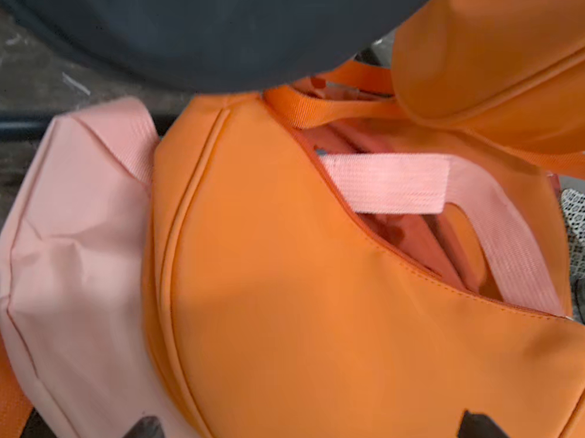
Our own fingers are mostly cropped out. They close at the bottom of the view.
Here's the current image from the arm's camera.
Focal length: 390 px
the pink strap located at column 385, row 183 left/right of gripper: right
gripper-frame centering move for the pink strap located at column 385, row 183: right: 0.054 m, down: 0.021 m
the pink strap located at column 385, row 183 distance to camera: 0.284 m
